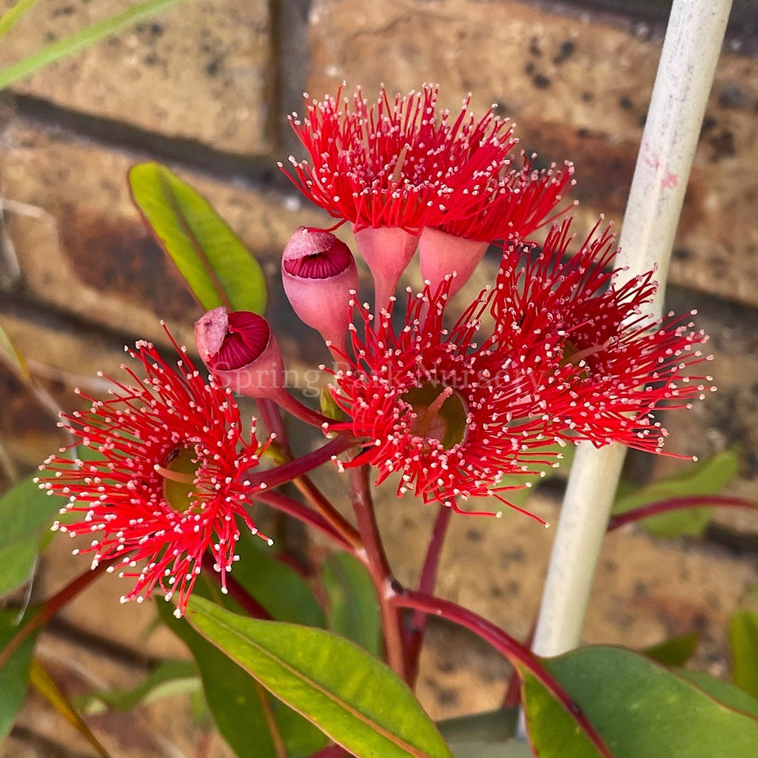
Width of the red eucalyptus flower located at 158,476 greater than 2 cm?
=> Yep
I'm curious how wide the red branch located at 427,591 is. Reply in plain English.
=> About 0.3 cm.
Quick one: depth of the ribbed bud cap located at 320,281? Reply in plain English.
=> About 20.8 cm.
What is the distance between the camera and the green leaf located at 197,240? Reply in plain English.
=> 25.5 cm.
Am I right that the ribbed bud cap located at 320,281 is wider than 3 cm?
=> Nope
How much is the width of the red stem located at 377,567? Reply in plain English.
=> About 0.4 cm, judging by the image.
